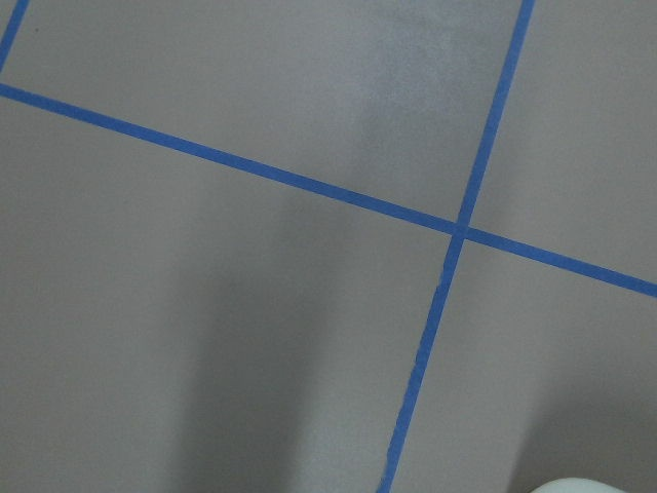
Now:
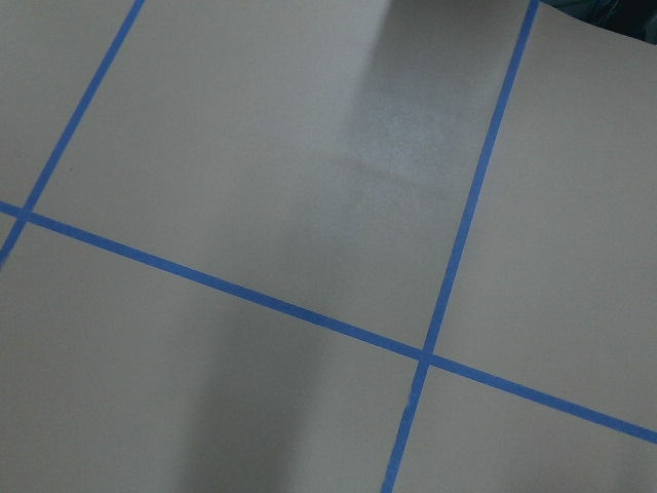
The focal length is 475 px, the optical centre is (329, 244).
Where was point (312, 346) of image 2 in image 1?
[327, 223]
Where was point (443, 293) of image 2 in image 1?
[481, 156]
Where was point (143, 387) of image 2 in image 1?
[138, 273]
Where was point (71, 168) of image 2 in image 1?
[36, 29]
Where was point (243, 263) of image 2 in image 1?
[243, 130]
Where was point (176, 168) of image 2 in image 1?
[157, 22]
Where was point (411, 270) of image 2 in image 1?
[441, 131]
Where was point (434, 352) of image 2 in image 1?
[470, 225]
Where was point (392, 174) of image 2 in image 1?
[417, 15]
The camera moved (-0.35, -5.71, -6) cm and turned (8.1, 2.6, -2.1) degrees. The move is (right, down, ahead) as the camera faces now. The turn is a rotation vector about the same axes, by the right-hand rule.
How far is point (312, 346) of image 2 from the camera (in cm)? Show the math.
Match in image 1: (327, 223)
Lens distortion: small
Without the rotation = (327, 223) rotated by (-8.1, -2.6, 2.1) degrees = (305, 290)
Parallax in y = 290 - 346 = -56 px
Pixels from centre = 290 - 244 = 46 px
Depth = (focal length × move down - pixels from centre × move ahead) / parallax = (475 × (-5.71) - 46 × (-6)) / (-56) = (-2712.25 - (-276)) / (-56) = -2436.25 / (-56) = 43.5 cm
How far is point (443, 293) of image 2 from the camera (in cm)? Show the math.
Match in image 1: (481, 156)
Lens distortion: small
Without the rotation = (481, 156) rotated by (-8.1, -2.6, 2.1) degrees = (457, 230)
Parallax in y = 230 - 293 = -63 px
Pixels from centre = 230 - 244 = -14 px
Depth = (focal length × move down - pixels from centre × move ahead) / parallax = (475 × (-5.71) - (-14) × (-6)) / (-63) = (-2712.25 - 84) / (-63) = -2796.25 / (-63) = 44.4 cm
